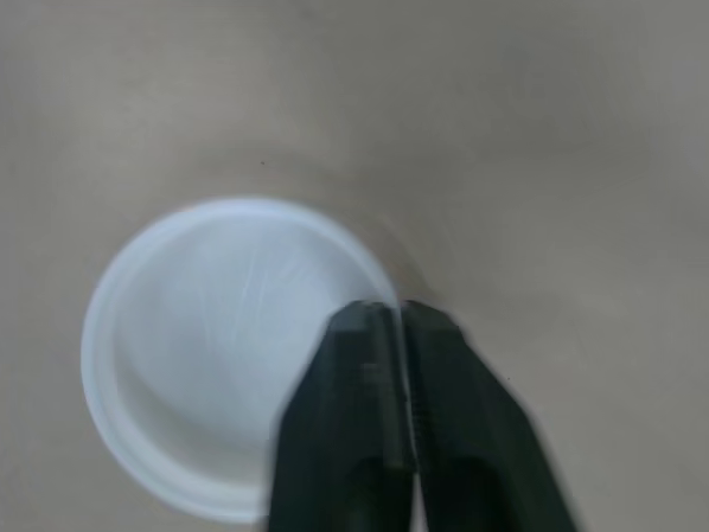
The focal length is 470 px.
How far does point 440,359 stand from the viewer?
2.85 inches

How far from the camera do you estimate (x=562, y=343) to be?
0.11 m

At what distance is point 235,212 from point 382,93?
43mm

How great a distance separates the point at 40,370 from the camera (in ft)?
0.37

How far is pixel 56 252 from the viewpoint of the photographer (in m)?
0.11

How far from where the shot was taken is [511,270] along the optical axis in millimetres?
107

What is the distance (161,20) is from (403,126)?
0.06 m

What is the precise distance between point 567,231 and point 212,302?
3.22 inches

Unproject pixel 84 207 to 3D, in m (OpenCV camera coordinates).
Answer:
(-0.066, -0.014, 0.111)

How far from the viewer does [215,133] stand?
0.11 m

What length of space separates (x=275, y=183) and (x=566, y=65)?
0.07 m

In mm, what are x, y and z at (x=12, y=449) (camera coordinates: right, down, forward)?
(-89, 48, 118)

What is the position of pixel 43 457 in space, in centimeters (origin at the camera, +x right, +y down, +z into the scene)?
(-8.0, 4.9, 11.6)

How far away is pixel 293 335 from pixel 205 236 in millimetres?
29

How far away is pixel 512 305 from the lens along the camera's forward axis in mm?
107

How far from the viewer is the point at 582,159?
105 mm

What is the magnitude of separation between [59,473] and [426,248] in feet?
0.36

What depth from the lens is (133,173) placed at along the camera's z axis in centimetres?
11.0
